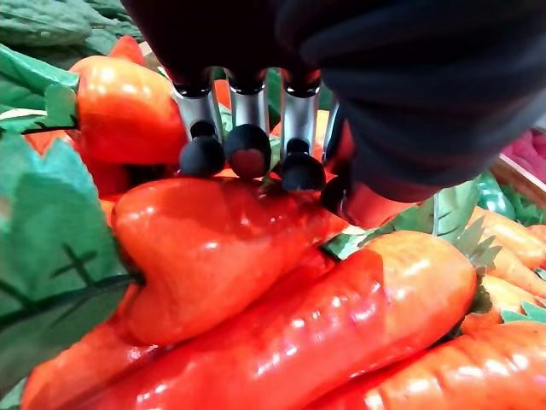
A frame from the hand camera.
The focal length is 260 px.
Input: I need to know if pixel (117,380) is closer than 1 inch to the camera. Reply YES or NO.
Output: NO
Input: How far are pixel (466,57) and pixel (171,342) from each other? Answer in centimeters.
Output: 10 centimeters
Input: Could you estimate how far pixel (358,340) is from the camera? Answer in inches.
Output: 3 inches
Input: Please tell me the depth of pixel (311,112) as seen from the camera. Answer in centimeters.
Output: 10 centimeters
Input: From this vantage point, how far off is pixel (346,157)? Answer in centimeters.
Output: 9 centimeters
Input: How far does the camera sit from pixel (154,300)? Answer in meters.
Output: 0.08 meters
